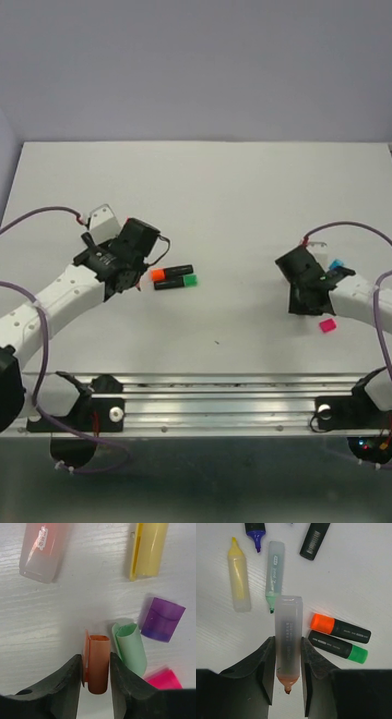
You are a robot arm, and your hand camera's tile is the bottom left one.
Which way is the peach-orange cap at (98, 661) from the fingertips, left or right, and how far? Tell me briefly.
Just about 0.1 in to the right.
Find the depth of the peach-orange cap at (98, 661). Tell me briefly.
Approximately 4.9 in.
